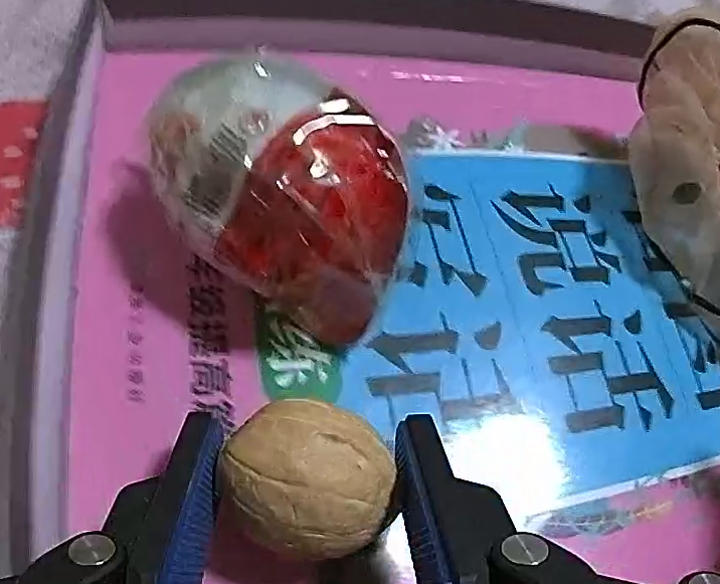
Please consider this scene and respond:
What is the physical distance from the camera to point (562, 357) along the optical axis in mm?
166

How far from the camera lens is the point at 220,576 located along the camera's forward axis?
11.9cm

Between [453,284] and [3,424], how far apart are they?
122 millimetres

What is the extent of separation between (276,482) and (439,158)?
128 mm

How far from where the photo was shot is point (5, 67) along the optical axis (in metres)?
0.179

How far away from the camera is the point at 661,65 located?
7.40 inches

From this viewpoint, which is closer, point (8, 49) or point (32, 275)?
point (32, 275)

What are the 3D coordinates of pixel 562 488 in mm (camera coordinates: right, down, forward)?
(51, 49, 146)

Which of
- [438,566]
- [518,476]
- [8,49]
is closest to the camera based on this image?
[438,566]

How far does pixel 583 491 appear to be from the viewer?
0.146 meters

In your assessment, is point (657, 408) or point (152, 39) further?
point (152, 39)

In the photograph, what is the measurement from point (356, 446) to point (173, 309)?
2.67 inches

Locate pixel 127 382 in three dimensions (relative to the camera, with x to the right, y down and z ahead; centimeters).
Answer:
(-5.4, 2.2, 13.7)

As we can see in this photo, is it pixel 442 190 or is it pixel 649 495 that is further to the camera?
pixel 442 190

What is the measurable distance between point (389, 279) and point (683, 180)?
107mm

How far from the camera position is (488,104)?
0.709ft

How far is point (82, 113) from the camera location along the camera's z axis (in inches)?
6.39

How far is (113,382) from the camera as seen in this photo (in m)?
0.136

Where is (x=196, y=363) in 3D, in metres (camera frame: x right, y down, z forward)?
(-0.039, 0.017, 0.144)

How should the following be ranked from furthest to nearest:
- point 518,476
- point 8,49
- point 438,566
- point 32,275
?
1. point 8,49
2. point 518,476
3. point 32,275
4. point 438,566

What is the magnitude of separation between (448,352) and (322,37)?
0.401 ft

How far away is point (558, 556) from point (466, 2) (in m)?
0.197

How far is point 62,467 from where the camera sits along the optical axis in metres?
0.120
